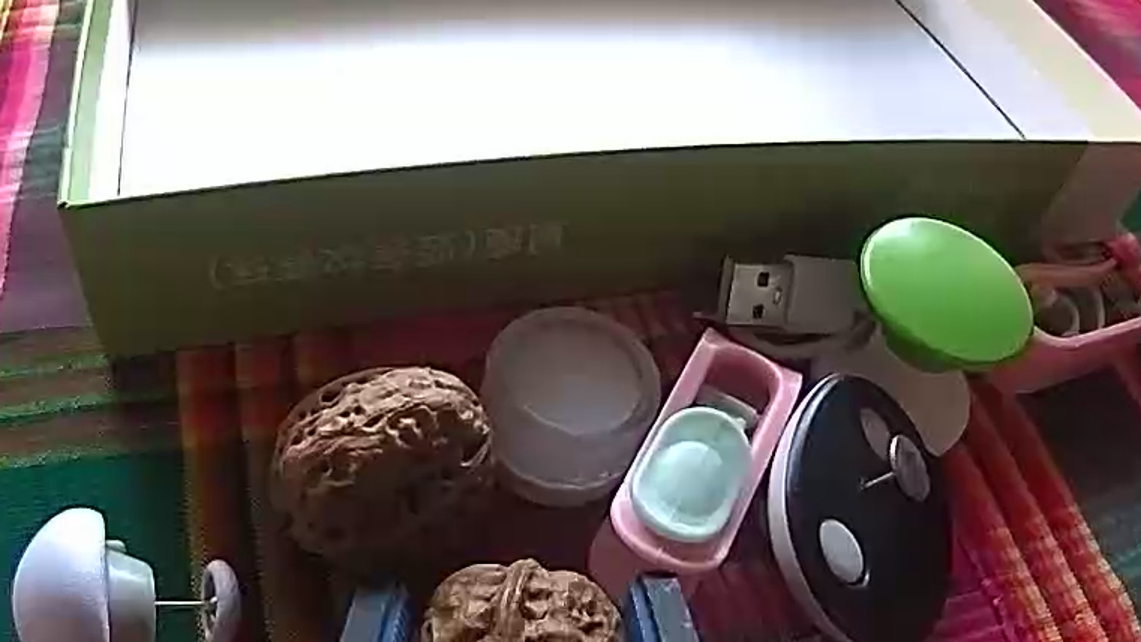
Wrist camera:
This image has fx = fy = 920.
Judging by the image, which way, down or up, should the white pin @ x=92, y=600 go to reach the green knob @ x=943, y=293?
Up
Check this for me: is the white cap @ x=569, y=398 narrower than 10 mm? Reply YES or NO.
NO
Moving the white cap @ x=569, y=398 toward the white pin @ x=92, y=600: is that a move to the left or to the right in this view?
Left
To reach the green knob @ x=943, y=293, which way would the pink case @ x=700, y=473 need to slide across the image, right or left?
Right
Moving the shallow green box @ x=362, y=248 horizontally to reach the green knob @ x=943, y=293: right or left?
Right
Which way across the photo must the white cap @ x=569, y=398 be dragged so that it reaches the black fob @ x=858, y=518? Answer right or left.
Right
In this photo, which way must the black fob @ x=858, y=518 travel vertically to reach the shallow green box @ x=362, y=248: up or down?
Up
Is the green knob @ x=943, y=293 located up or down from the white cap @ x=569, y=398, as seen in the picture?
Up
